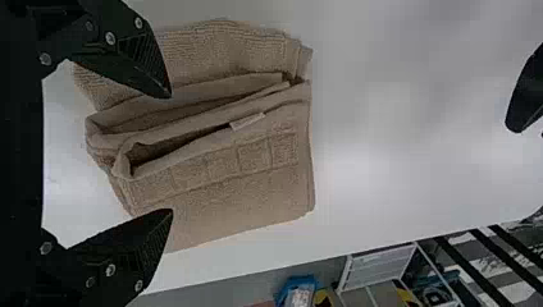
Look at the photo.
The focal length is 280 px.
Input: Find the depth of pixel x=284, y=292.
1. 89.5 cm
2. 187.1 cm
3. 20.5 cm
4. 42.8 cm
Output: 2
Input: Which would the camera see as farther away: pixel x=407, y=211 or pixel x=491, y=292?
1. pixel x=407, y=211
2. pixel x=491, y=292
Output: 2
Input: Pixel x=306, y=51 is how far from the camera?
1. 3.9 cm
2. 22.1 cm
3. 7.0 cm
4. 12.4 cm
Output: 2
